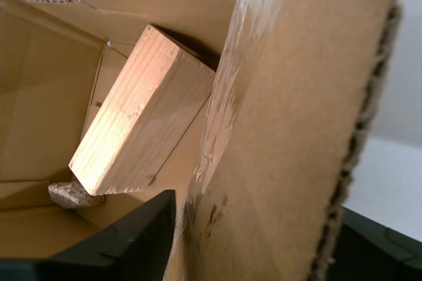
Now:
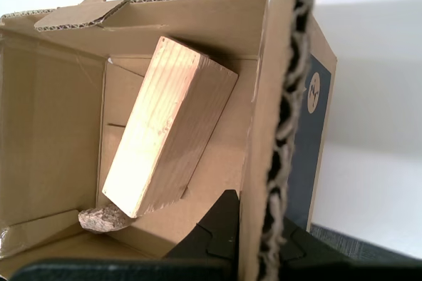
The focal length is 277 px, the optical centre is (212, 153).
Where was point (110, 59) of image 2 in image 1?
[109, 42]
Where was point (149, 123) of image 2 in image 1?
[122, 106]
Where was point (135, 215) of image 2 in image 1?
[94, 193]
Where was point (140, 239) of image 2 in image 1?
[104, 221]
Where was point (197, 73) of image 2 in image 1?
[174, 64]
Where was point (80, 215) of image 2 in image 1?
[50, 186]
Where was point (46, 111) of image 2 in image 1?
[34, 80]
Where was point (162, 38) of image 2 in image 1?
[149, 27]
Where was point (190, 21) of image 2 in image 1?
[170, 13]
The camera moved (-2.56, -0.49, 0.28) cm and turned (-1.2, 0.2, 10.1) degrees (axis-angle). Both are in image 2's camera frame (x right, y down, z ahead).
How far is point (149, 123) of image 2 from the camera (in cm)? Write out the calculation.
Same point in image 1: (122, 106)
Lens distortion: small
Without the rotation = (122, 106) rotated by (1.2, -0.2, -10.1) degrees = (113, 117)
Parallax in x = 113 - 149 = -36 px
Pixels from centre = 113 - 212 = -99 px
Depth = (focal length · move right - pixels from centre · move ahead) / parallax = (277 · (-2.56) - (-99) · 0.28) / (-36) = (-709.12 - (-27.72)) / (-36) = -681.4 / (-36) = 18.9 cm
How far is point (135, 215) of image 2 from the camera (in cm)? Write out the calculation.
Same point in image 1: (94, 193)
Lens distortion: small
Without the rotation = (94, 193) rotated by (1.2, -0.2, -10.1) degrees = (102, 207)
Parallax in x = 102 - 135 = -33 px
Pixels from centre = 102 - 212 = -110 px
Depth = (focal length · move right - pixels from centre · move ahead) / parallax = (277 · (-2.56) - (-110) · 0.28) / (-33) = (-709.12 - (-30.8)) / (-33) = -678.32 / (-33) = 20.6 cm
